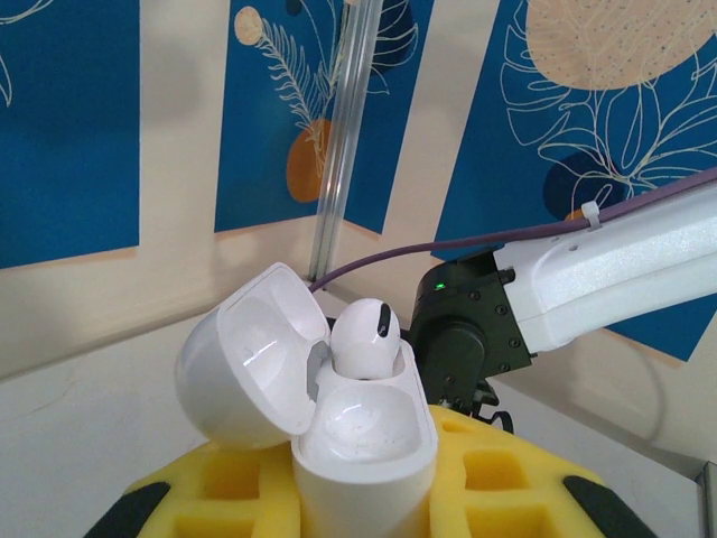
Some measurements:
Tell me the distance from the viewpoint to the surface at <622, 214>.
About 0.251m.

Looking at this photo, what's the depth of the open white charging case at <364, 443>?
About 0.062m.

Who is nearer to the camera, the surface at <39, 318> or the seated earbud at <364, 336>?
The seated earbud at <364, 336>.

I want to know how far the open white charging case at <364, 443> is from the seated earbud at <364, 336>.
About 0.024m.

